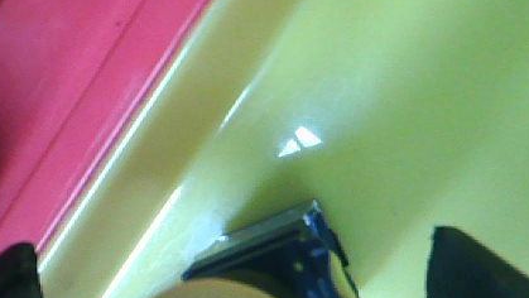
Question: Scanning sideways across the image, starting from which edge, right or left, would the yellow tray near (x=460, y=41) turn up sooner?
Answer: Right.

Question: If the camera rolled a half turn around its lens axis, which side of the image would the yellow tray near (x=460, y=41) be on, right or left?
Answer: Left.

